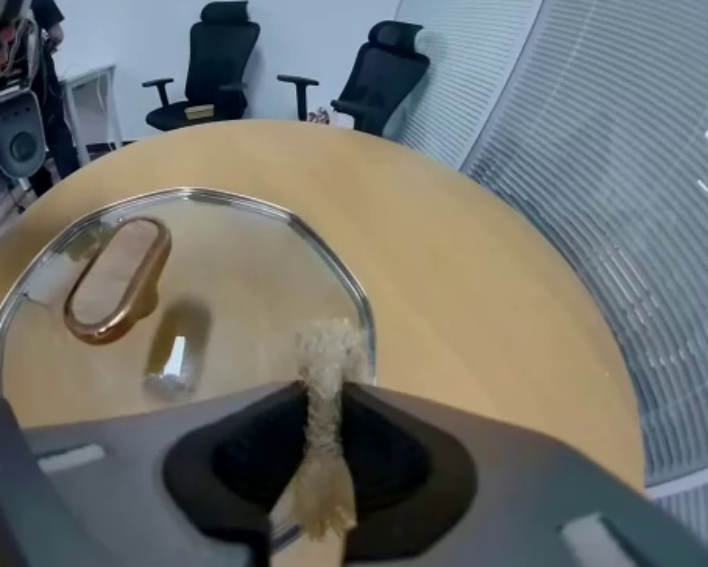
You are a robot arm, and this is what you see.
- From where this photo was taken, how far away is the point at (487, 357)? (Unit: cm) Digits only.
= 21.4
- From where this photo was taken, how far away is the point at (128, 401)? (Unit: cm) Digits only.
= 9.8
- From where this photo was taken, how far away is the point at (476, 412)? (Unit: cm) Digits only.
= 17.5
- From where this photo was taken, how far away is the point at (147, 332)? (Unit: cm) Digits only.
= 12.5
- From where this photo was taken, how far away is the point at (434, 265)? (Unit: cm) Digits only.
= 27.1
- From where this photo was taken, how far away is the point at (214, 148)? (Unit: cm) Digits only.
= 28.9
